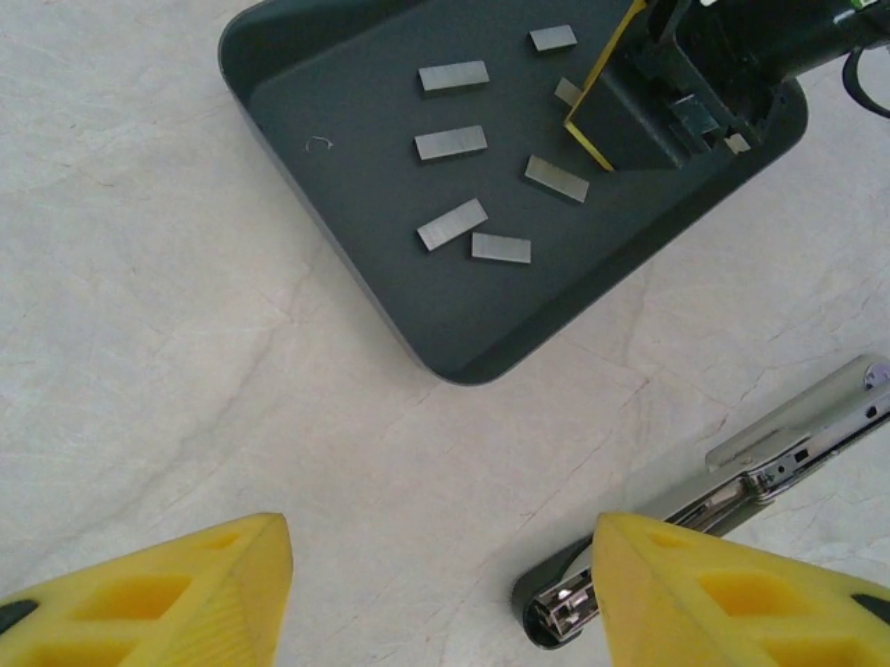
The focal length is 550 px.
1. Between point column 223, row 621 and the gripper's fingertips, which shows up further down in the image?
point column 223, row 621
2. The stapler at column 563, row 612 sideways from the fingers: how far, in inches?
2.2 in right
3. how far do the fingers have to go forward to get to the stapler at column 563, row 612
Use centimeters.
~9.5 cm
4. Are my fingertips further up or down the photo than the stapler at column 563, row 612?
up
